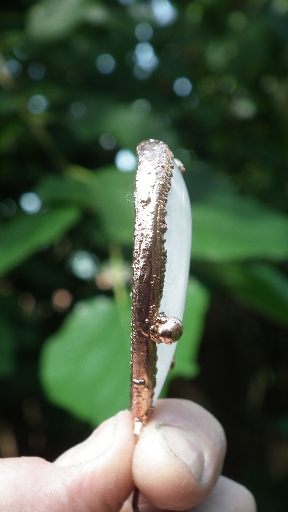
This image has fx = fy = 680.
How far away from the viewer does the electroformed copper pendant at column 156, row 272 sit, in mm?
127 mm
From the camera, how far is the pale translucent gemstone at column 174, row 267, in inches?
5.3 in
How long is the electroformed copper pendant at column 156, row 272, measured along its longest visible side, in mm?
56 mm
